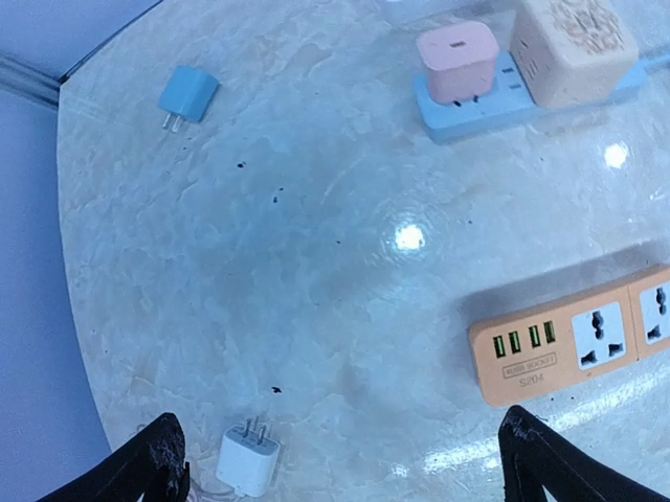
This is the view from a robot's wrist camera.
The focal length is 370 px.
Q1. Checking: how far is the spot at <160, 351> from my camera right now (inches)? No need to be exact. Answer in JSON.
A1. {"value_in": 11}

Q2. Looking at this photo, what's the depth of the white charger at <248, 460> (inches)? No need to be exact. Answer in JSON.
A2. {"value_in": 9}

Q3. Length of the straight line joining the loose blue adapter at <187, 94> and the beige cube at <571, 37> (inches)? No need to be exact. Answer in JSON.
A3. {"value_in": 11}

Q4. How far is the pink adapter at <458, 60> from where the picture was taken (inches)? No need to be exact. Answer in JSON.
A4. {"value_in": 7}

Q5. From this vantage point, how far off is the loose blue adapter at <187, 94> (inches)? No need to be exact. Answer in JSON.
A5. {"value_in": 11}

Q6. So how far away from us is the beige cube at <571, 37> in this picture (inches)? No need to be exact. Answer in JSON.
A6. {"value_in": 5}

Q7. Which would the camera see as farther away: the spot at <544, 475> or the spot at <174, 398>? Answer in JSON.
A7. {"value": "spot at <174, 398>"}

Q8. Along the viewing direction, how far away is the spot at <127, 20> (inches)? No need to be exact. Answer in JSON.
A8. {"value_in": 14}

